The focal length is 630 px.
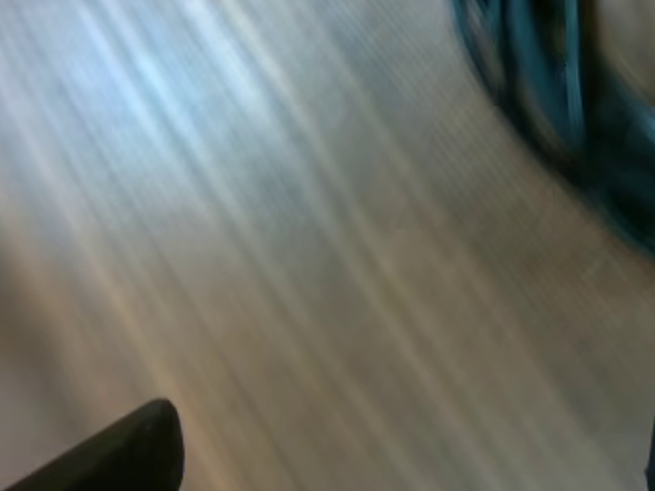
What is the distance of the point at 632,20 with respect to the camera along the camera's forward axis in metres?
0.12

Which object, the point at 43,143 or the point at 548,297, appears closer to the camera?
the point at 548,297

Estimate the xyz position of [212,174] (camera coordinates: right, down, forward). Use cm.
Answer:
(-2.9, -1.9, 17.1)

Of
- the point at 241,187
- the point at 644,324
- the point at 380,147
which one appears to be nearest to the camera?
the point at 644,324

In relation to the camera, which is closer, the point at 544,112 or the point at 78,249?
the point at 544,112

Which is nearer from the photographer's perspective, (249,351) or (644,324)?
(644,324)

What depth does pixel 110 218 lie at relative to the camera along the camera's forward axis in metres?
0.19

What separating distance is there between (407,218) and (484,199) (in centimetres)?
1.9

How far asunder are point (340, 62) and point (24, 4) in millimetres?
103

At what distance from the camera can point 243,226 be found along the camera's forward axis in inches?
6.67

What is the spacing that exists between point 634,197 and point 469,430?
0.223 feet

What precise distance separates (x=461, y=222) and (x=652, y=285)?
4.4cm

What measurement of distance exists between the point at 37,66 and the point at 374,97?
4.22 inches

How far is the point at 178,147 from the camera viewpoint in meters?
0.17

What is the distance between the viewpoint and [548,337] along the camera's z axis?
0.449 feet

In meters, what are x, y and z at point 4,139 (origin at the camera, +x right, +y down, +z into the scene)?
(-0.097, -0.033, 0.205)

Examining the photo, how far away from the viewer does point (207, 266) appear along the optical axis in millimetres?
177

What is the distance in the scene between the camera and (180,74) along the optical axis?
0.17 metres

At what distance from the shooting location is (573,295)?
0.13m

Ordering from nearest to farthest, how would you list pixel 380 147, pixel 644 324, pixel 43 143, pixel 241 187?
pixel 644 324 → pixel 380 147 → pixel 241 187 → pixel 43 143

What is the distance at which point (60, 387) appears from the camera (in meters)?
0.21

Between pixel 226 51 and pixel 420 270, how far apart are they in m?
0.07

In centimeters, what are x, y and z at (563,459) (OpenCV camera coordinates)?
(5.4, 4.9, 14.0)
